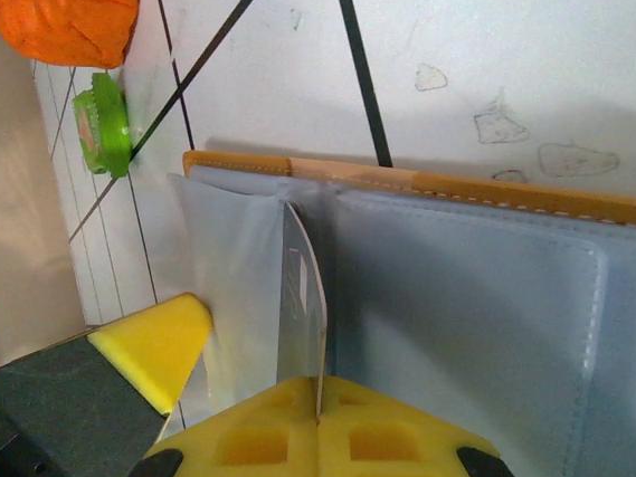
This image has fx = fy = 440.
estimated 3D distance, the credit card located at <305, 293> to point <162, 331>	6.1 centimeters
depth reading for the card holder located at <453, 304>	8.5 centimeters
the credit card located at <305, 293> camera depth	11.3 centimeters
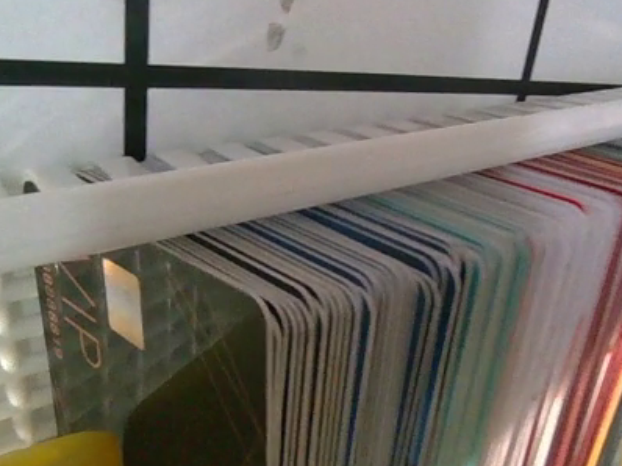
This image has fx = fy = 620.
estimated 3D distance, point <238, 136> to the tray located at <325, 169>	4.1 centimeters
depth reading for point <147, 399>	8.3 centimeters
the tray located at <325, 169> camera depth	8.1 centimeters
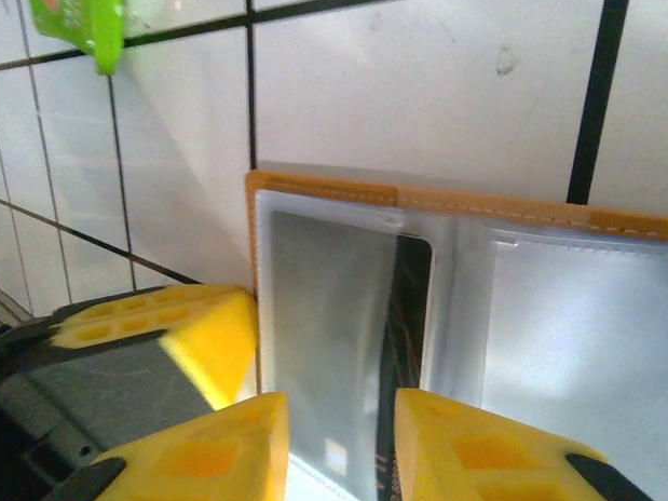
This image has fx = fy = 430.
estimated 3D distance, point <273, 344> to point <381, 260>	5.6 centimeters
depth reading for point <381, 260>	11.0 centimeters
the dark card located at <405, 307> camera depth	10.8 centimeters
